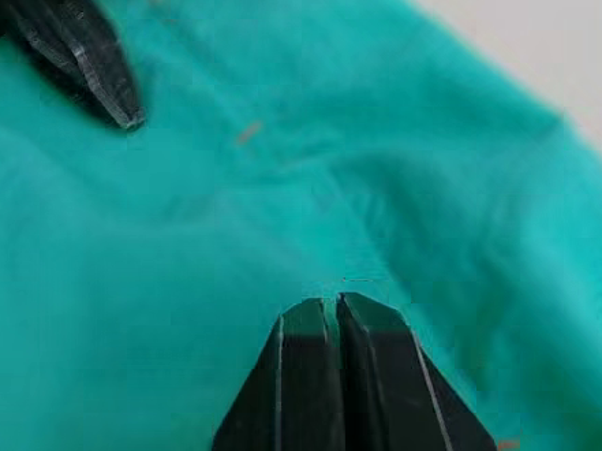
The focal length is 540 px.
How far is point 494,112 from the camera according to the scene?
15.2cm

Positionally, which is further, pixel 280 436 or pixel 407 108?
pixel 407 108

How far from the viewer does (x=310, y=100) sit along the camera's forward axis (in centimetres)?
16.8

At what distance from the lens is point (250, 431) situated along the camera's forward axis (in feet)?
0.20

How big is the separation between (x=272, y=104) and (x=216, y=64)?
0.03m

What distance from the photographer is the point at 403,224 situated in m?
0.13

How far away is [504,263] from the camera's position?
0.364 feet

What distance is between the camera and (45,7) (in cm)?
18.2

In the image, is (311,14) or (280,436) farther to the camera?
(311,14)

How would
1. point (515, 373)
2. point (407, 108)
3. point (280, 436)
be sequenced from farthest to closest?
point (407, 108)
point (515, 373)
point (280, 436)

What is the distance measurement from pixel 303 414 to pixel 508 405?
5.4cm

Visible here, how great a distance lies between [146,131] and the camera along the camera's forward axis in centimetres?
16.8

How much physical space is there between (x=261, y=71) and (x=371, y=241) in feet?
0.27

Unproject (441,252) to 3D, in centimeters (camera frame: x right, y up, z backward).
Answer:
(3.1, -0.6, -11.8)

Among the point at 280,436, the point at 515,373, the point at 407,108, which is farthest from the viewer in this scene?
the point at 407,108

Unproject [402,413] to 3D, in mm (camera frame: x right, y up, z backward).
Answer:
(12, -22, -62)

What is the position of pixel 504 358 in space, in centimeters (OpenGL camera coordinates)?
(3.9, -2.6, -10.2)

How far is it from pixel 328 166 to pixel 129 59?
0.09 meters

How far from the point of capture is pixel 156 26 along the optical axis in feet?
0.66

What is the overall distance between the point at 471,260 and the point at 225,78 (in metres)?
0.11

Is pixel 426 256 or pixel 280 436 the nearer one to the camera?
pixel 280 436

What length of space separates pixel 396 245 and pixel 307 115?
58 mm

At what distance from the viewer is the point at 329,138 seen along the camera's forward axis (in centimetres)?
15.7
